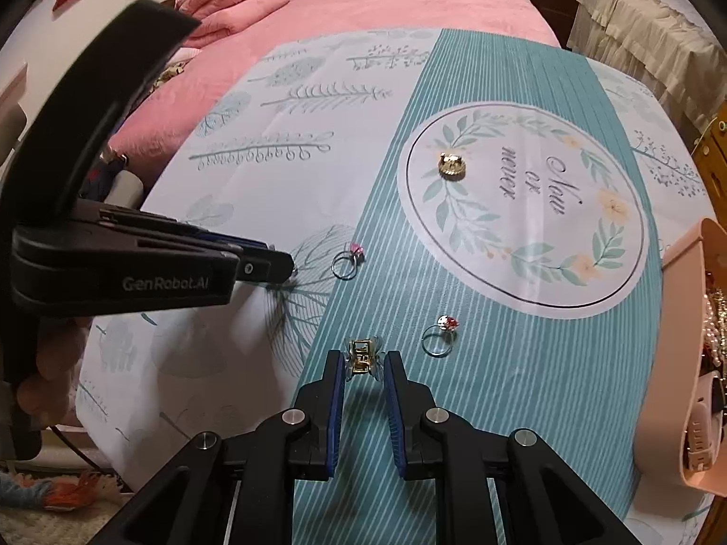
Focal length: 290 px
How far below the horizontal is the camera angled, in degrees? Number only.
63
